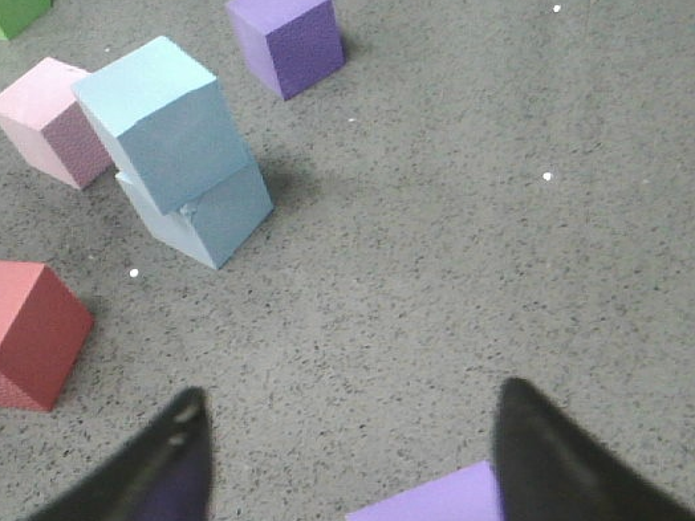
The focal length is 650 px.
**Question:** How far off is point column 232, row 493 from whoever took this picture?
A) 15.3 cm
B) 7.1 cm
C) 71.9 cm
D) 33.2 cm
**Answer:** D)

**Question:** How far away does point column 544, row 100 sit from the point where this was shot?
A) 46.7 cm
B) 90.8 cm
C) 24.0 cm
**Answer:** A)

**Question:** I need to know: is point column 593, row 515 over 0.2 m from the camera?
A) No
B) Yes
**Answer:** A)

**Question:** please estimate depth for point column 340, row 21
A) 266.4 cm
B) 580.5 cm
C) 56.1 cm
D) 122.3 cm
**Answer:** C)

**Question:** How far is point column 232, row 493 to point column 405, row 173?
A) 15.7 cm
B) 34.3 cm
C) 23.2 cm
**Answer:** C)

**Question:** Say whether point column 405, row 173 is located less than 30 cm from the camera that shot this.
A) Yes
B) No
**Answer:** B)

